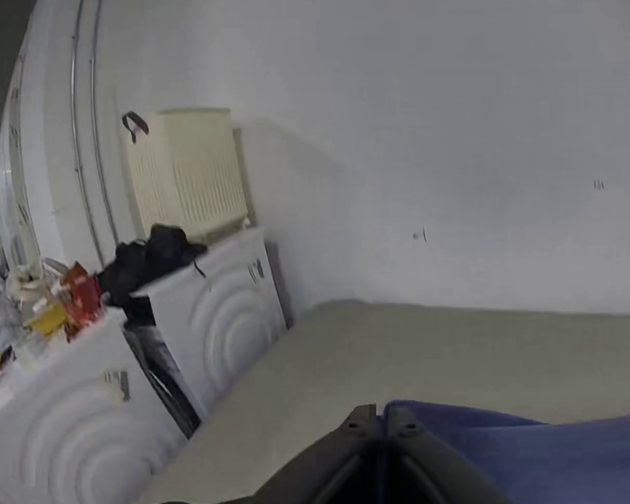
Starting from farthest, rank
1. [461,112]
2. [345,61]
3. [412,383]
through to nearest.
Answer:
[345,61]
[461,112]
[412,383]

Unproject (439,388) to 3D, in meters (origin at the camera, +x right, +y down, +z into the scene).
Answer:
(0.301, 0.340, 0.633)

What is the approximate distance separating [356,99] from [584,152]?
2.592 ft

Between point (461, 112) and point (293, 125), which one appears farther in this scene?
point (293, 125)

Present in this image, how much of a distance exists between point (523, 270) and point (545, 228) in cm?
17.5

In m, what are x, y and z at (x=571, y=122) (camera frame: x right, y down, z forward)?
(0.765, -0.449, 0.628)

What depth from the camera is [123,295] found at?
753mm

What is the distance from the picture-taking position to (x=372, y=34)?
84.3 cm

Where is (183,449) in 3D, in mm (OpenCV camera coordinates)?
(-364, 473, 601)

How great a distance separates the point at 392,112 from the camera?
2.988 feet

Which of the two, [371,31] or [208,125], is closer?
[371,31]

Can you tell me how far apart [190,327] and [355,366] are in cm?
50.1

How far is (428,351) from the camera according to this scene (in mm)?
785

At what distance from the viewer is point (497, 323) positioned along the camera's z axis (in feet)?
2.70

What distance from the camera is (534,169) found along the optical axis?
74.2 cm

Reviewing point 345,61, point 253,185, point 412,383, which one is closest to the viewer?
point 412,383

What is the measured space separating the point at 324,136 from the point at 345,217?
0.32m

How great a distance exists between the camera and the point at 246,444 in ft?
1.94

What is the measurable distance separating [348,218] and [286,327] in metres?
0.62

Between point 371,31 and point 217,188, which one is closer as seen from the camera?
point 371,31

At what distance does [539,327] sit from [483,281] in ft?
0.87

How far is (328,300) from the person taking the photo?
1285mm

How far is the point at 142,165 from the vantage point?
930 mm
